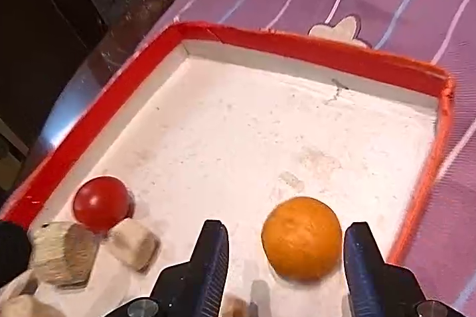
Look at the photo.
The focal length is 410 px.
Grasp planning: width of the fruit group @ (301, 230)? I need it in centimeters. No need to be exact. 3 centimeters
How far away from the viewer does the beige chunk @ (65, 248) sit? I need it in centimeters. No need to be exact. 18 centimeters
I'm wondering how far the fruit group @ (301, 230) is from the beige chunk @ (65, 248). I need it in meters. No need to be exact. 0.12 meters
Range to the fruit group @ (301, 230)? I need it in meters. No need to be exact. 0.16 meters
